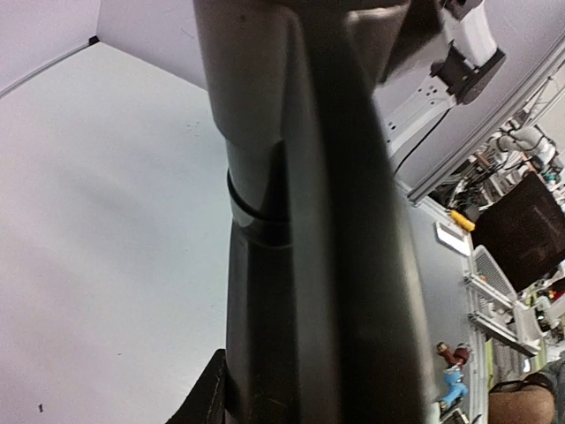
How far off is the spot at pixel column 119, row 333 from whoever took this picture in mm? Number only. 335
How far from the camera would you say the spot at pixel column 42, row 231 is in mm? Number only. 356
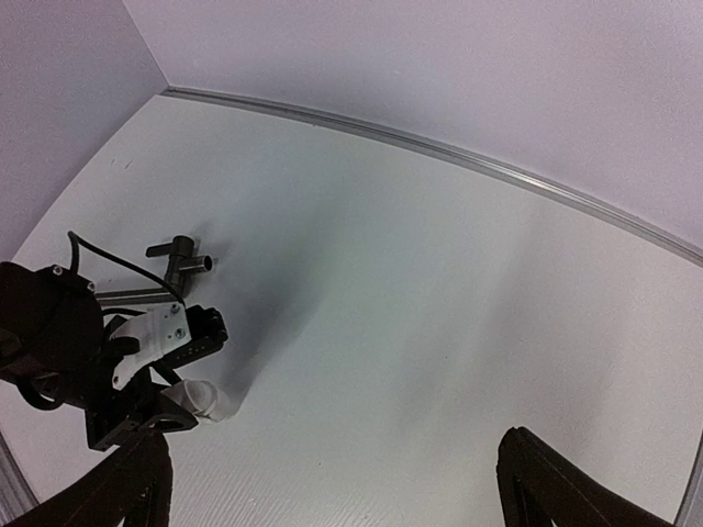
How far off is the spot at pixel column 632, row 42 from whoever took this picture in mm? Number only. 250
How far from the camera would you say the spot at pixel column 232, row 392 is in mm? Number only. 375
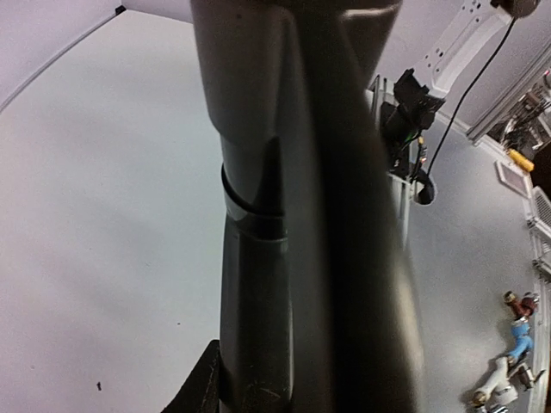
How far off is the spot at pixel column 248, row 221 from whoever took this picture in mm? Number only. 82
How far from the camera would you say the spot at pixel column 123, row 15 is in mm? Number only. 620
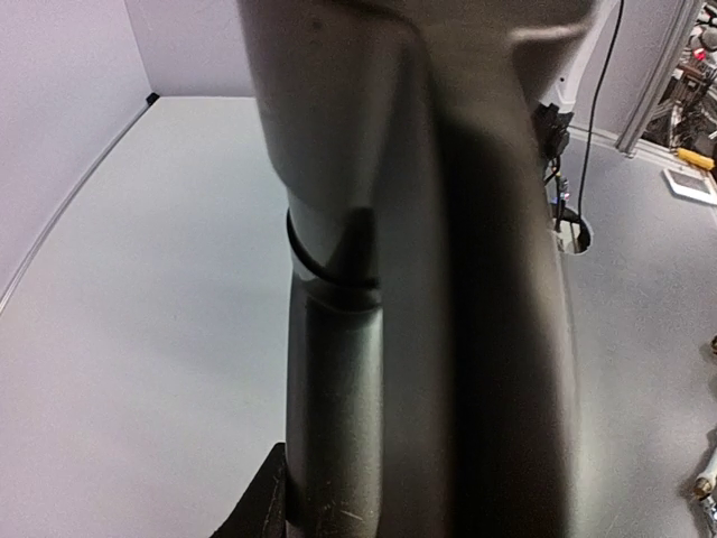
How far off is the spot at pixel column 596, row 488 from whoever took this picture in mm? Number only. 299
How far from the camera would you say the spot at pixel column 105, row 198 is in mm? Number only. 560
